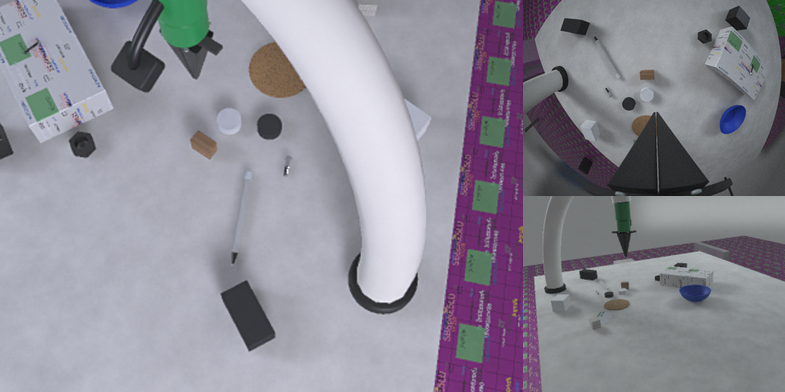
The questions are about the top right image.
Less than 7 inches between the lens and the bolt seen at (608, 92)?
(1) Yes (2) No
=> (2)
Less than 5.5 inches between the lens and the nut seen at (707, 34)?
(1) Yes (2) No
=> (2)
Less than 21 inches between the lens and the pen seen at (607, 58)?
(1) Yes (2) No
=> (1)
Less than 20 inches between the lens and the block seen at (647, 74)?
(1) No (2) Yes
=> (2)
Less than 4 inches between the lens and the box seen at (737, 62)?
(1) Yes (2) No
=> (2)
Less than 20 inches between the lens and the cap seen at (646, 94)?
(1) No (2) Yes
=> (2)
i need the depth for the spot at pixel (707, 90)
(1) 10.7 inches (2) 6.9 inches
=> (1)
